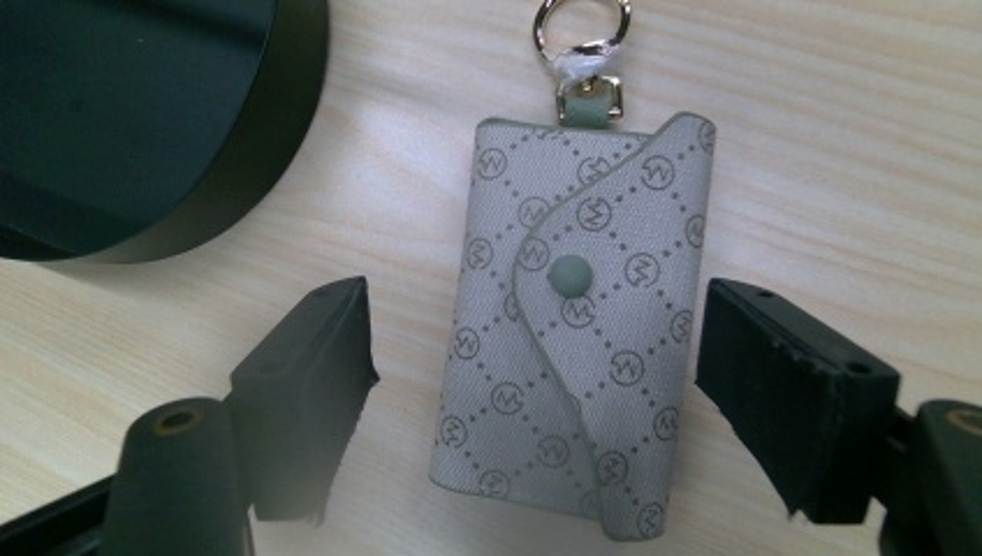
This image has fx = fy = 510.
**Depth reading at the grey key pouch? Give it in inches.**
4.8 inches.

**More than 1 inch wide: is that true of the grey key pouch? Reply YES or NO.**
YES.

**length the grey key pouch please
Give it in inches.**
3.9 inches.

